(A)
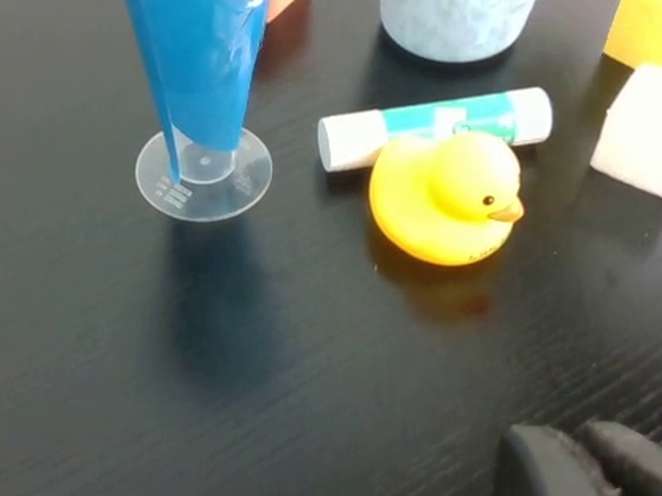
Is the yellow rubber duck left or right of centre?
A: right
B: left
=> A
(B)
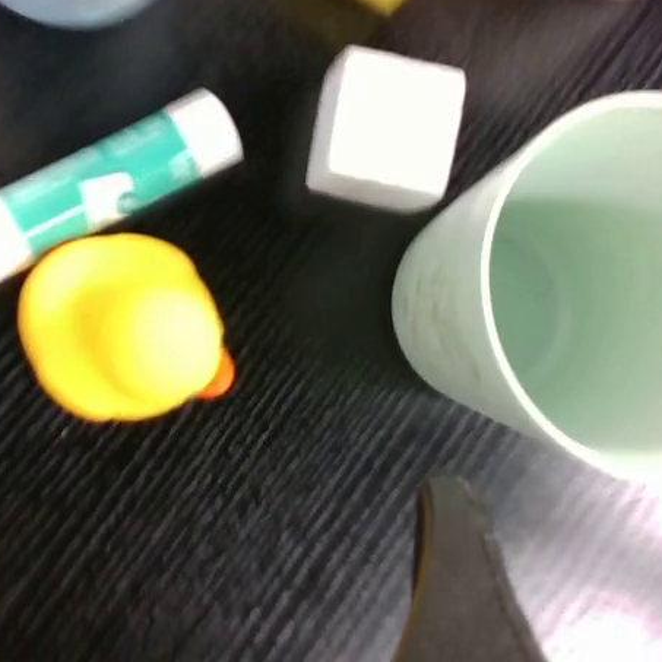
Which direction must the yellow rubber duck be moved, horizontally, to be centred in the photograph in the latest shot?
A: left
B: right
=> B
